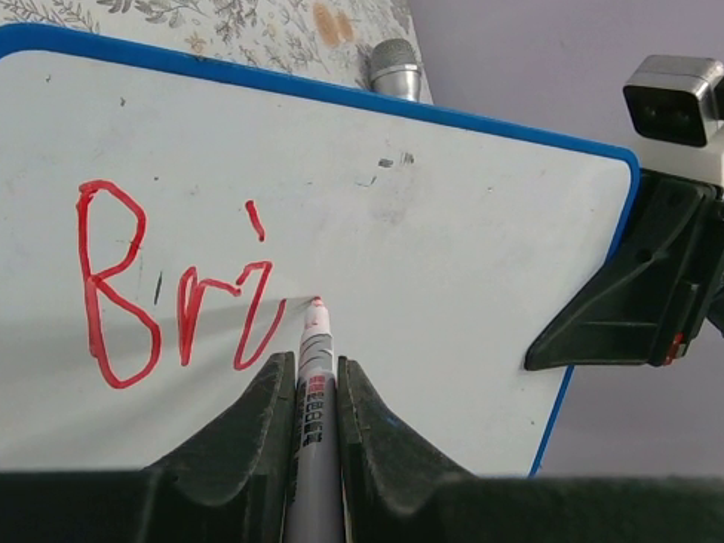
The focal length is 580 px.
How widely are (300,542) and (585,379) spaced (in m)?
0.764

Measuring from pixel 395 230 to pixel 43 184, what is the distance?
4.84 inches

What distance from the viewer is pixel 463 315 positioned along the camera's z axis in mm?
265

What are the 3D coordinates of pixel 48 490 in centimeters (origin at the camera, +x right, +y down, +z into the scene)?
(-1.8, 1.3, 3.2)

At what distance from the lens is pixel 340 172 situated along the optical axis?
0.200 meters

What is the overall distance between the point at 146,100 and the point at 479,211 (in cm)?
14.4

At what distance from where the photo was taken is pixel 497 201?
253 millimetres

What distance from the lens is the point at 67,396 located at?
16.4 centimetres

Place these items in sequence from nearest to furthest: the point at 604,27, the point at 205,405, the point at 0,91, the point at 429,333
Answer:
the point at 0,91 < the point at 205,405 < the point at 429,333 < the point at 604,27

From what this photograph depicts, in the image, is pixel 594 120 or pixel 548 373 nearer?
pixel 548 373

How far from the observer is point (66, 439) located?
0.168m

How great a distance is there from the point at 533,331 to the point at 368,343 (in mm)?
107

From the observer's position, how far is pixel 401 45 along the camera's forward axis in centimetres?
55.1

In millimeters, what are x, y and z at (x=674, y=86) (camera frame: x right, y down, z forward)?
(155, -92, 303)

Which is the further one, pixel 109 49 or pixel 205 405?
pixel 205 405

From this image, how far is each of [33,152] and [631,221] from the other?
0.291m

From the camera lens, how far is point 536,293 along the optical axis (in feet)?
0.957

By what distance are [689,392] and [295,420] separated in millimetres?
742

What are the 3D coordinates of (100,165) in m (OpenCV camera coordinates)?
(-0.070, -0.028, 0.151)

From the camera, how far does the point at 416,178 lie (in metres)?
0.221

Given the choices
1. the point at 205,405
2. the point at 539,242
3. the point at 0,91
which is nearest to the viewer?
the point at 0,91

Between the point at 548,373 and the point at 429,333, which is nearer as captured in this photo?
the point at 429,333

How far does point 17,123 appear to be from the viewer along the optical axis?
13.6 centimetres
